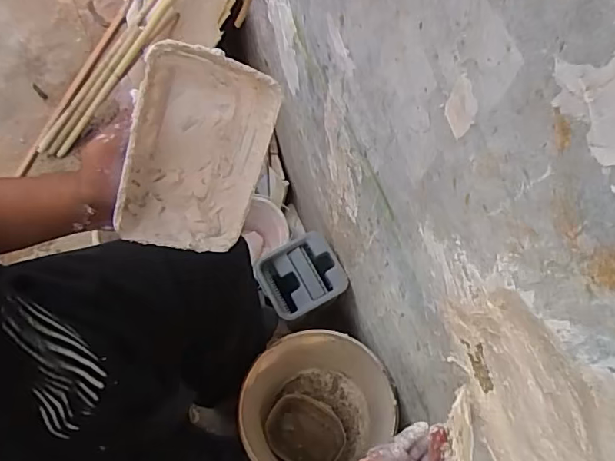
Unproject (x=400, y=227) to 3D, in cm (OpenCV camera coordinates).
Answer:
(13.2, -0.4, 70.6)

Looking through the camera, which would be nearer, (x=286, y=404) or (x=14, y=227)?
(x=14, y=227)

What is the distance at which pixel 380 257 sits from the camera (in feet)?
2.785

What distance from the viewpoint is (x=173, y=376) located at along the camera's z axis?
656 millimetres

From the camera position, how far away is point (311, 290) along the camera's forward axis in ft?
3.772

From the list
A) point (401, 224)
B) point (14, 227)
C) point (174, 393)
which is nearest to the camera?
point (14, 227)

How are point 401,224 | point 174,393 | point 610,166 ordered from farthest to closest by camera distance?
1. point 401,224
2. point 174,393
3. point 610,166

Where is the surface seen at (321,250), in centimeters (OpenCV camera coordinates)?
(3.3, 4.6, 116.8)

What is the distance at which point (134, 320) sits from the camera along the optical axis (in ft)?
2.136

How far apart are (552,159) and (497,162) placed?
6.8 centimetres

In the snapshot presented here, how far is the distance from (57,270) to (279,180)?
92.6 centimetres

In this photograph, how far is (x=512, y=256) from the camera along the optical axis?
0.440 metres

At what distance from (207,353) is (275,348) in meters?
0.189

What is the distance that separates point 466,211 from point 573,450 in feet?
0.787

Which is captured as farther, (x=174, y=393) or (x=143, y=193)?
(x=174, y=393)

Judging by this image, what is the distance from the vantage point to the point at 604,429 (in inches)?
15.35

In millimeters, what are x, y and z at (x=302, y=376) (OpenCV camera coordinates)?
(-14, 411, 1406)

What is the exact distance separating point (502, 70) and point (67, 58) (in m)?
1.913

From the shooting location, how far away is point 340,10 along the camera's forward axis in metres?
0.652

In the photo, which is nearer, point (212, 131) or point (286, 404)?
point (212, 131)

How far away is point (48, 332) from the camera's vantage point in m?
0.414

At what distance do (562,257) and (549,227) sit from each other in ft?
0.079

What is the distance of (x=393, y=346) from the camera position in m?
0.950
